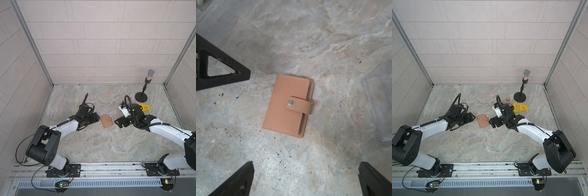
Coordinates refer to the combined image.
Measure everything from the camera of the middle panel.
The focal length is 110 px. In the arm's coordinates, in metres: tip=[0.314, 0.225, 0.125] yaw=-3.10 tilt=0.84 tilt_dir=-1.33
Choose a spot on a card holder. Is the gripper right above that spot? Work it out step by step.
Card holder: pixel (288, 105)
Going straight down, the gripper lands at: (317, 158)
Error right in the picture ≈ -0.048 m
Error up in the picture ≈ 0.085 m
Picture right, in the arm's axes = (cos(yaw), sin(yaw)) = (cos(-3.10), sin(-3.10)) = (-0.999, -0.042)
Picture up, in the arm's axes = (-sin(yaw), cos(yaw)) = (0.042, -0.999)
Move = error right × picture right + error up × picture up = -0.048 × (-0.999, -0.042) + 0.085 × (0.042, -0.999) = (0.052, -0.083) m
Goal = tip + move = (0.314, 0.225) + (0.052, -0.083) = (0.366, 0.142) m
Length of the move = √(0.052² + (-0.083)²) = 0.098 m
Lined up (within 0.02 m)? 0.098 ≥ 0.02, so no
